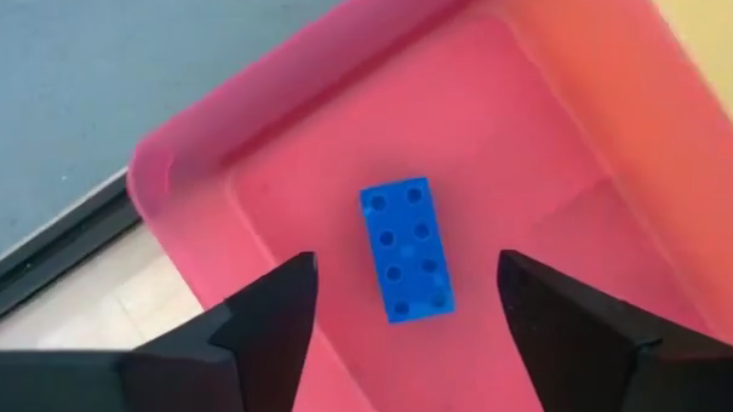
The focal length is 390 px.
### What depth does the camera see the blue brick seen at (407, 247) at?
17.2 centimetres

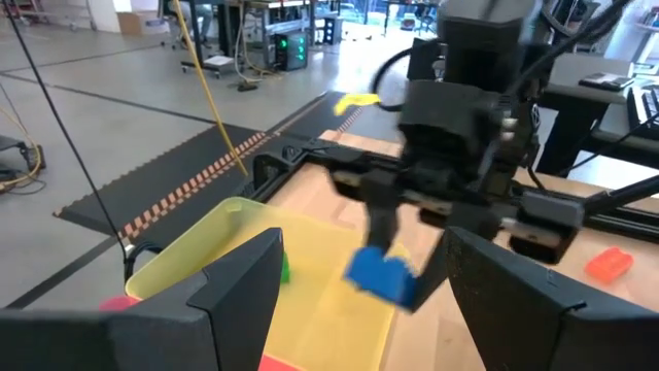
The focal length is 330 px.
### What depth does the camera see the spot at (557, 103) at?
79.8 centimetres

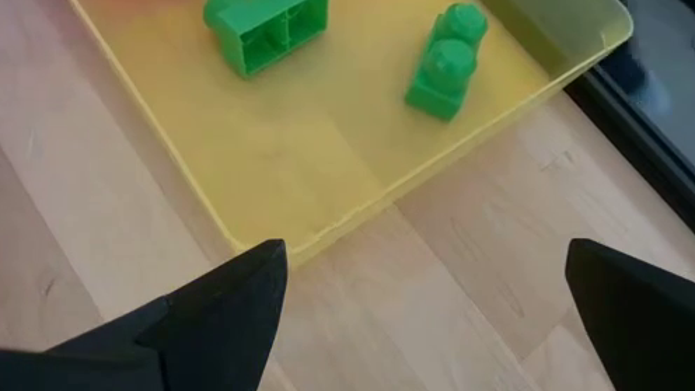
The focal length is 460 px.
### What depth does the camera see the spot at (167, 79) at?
24.6 centimetres

